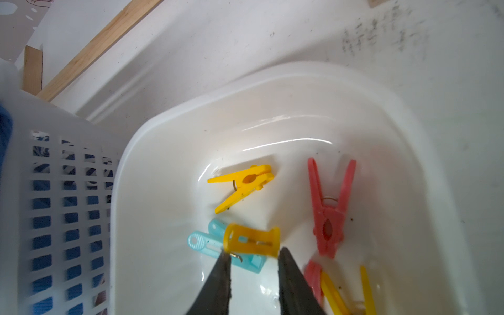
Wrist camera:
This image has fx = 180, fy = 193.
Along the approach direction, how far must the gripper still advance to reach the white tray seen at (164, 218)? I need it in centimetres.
3.9 centimetres.

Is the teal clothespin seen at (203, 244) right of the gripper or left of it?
Left.

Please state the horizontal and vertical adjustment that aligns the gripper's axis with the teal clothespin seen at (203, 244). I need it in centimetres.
Left 3.6 centimetres, down 2.1 centimetres.

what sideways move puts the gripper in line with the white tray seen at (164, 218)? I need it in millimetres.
Left 69 millimetres.

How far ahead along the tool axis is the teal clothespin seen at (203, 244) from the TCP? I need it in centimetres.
2.3 centimetres.

